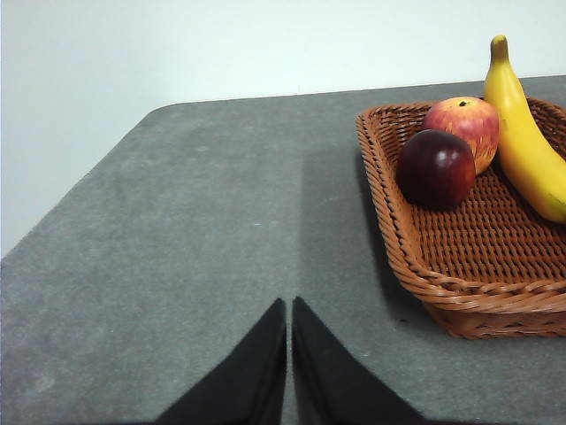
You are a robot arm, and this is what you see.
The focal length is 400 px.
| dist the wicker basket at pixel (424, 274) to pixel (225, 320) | 141 millimetres |
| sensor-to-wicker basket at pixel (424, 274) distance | 212 millimetres |
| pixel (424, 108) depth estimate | 426 millimetres |
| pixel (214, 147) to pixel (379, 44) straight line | 332 millimetres |
